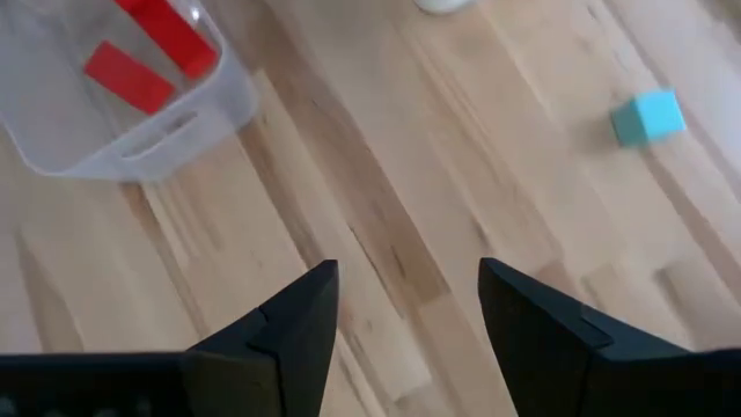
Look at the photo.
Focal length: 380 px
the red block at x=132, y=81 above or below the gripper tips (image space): Above
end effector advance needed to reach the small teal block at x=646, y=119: 0.171 m
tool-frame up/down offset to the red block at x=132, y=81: Up by 0.047 m
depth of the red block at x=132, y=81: 0.296 m
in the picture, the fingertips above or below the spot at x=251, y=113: Below
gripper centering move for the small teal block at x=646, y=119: Right by 0.178 m and up by 0.023 m
